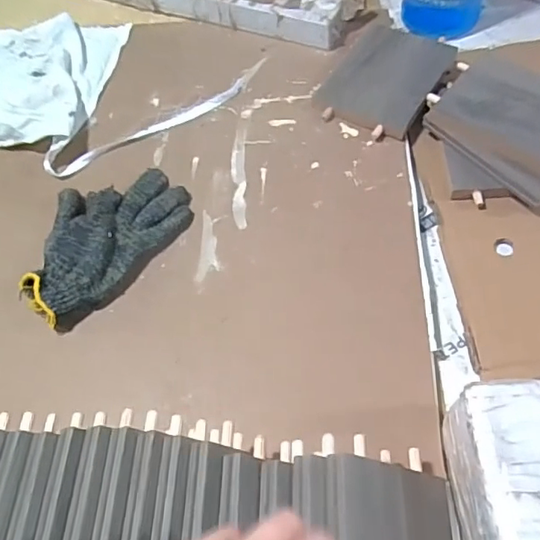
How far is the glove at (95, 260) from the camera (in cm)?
54.4
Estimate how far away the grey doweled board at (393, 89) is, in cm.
63.0
